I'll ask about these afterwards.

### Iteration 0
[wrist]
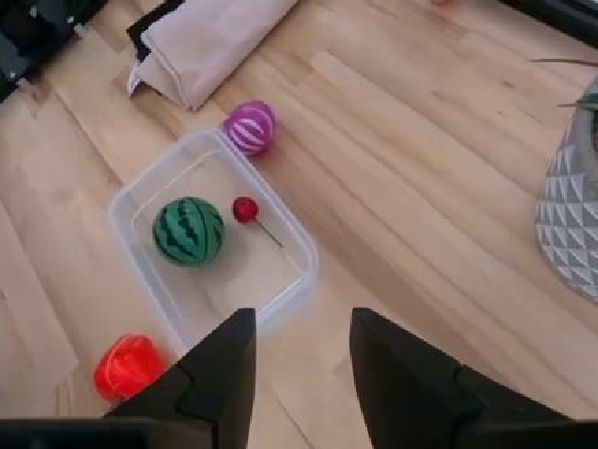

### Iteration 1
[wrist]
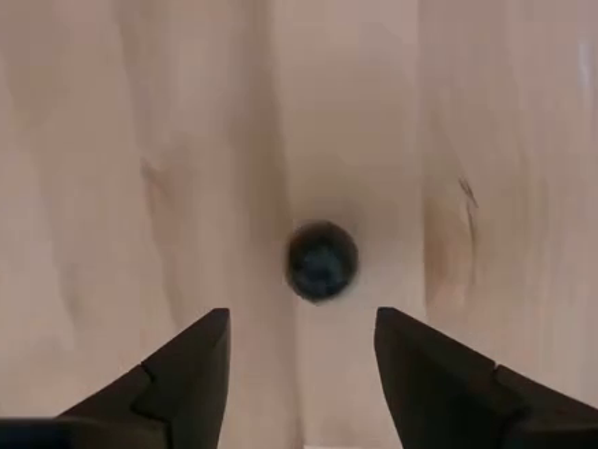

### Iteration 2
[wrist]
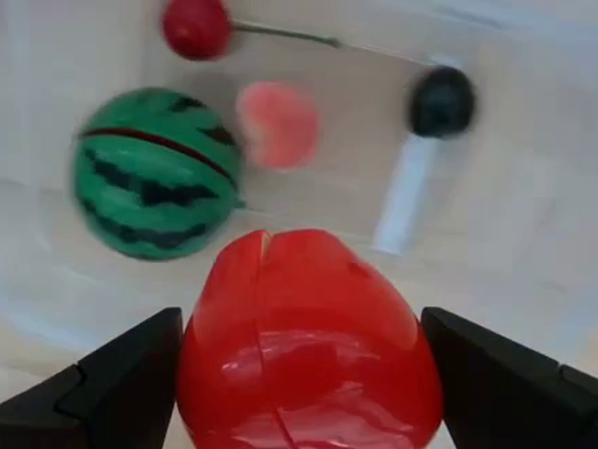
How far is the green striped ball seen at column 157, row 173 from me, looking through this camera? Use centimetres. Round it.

~14 cm.

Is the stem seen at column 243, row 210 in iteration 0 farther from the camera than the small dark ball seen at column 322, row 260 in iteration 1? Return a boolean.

True

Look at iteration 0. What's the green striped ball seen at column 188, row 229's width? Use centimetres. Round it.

~6 cm.

